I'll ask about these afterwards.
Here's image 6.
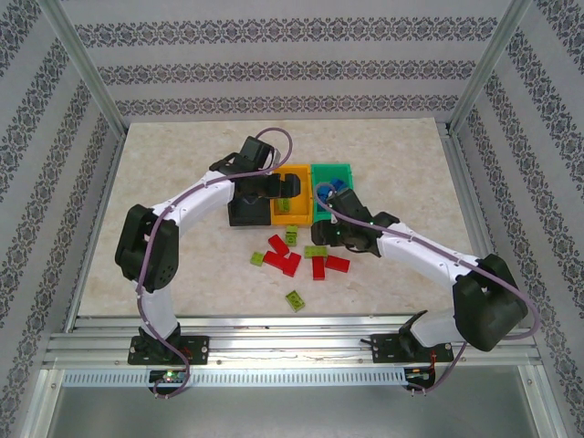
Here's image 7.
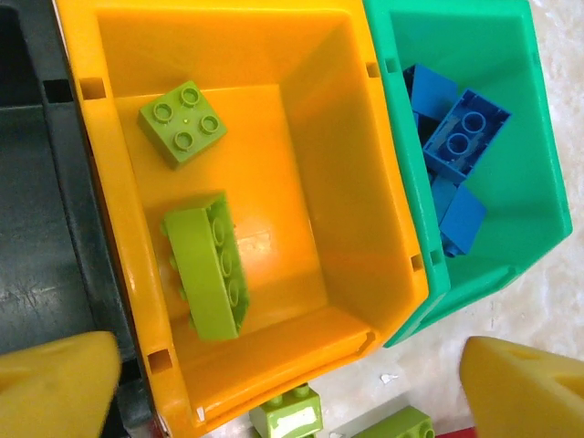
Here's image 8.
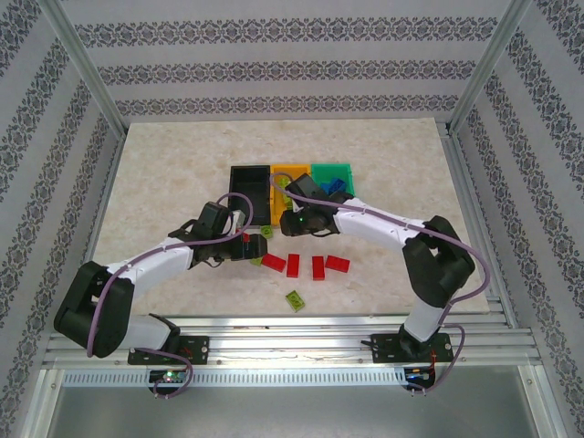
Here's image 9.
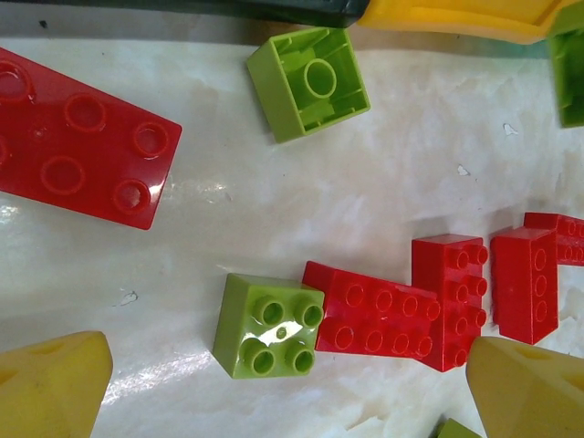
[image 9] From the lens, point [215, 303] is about 13 centimeters away.
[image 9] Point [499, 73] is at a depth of 21 centimeters.
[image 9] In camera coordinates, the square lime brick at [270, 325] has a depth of 12 centimeters.
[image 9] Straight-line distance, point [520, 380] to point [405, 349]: 8 centimeters.
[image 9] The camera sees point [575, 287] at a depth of 28 centimeters.
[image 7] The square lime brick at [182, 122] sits 18 centimeters from the camera.
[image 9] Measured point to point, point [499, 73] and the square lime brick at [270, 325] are 20 centimeters apart.
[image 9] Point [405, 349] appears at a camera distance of 15 centimeters.
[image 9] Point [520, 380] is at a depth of 7 centimeters.
